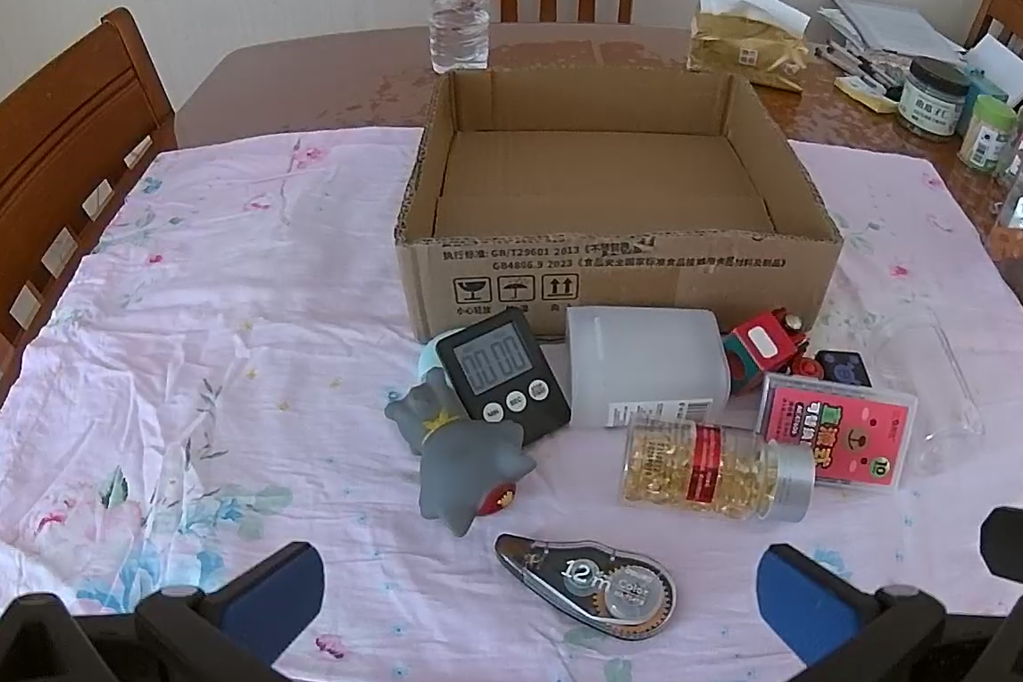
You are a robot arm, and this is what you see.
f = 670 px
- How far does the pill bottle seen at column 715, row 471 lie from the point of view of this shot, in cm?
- roughly 29.1 centimeters
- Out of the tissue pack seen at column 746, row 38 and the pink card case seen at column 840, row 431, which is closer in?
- the pink card case
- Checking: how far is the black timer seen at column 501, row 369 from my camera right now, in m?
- roughly 0.345 meters
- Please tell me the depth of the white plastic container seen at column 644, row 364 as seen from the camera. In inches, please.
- roughly 13.0 inches
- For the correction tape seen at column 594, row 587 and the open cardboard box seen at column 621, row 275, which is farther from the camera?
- the open cardboard box
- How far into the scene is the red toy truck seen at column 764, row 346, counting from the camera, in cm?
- roughly 32.8 centimeters
